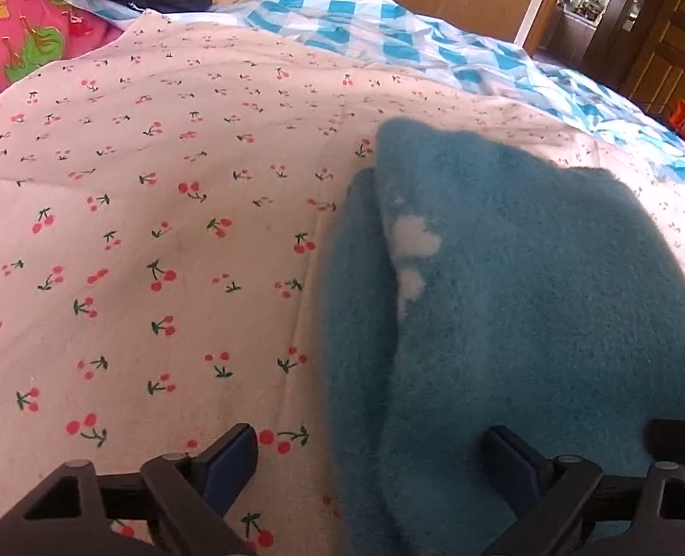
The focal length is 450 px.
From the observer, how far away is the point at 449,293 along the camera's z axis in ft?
0.52

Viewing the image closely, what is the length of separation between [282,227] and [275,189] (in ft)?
0.11

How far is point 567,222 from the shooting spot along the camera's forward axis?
0.708ft

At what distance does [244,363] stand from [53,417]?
3.21 inches

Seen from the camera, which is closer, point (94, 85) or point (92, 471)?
point (92, 471)

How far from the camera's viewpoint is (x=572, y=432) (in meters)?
0.14

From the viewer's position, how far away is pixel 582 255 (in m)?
0.19

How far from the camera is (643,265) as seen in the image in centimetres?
19.7

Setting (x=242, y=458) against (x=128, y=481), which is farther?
(x=242, y=458)

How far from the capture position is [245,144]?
289 millimetres

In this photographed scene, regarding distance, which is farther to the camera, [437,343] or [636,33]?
[636,33]

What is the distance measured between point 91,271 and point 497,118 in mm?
465

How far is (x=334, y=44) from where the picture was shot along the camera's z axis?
0.56 meters

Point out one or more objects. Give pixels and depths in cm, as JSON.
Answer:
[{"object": "teal fleece garment", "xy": [514, 321], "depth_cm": 16.0}, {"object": "cherry-print sheet", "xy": [122, 248], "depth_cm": 20.6}]

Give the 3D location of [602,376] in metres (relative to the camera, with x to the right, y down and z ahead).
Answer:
(0.101, 0.037, 0.151)

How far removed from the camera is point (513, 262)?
180 millimetres

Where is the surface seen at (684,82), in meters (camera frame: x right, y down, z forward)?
(1.974, -1.245, 1.903)

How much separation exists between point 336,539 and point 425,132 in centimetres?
21.0
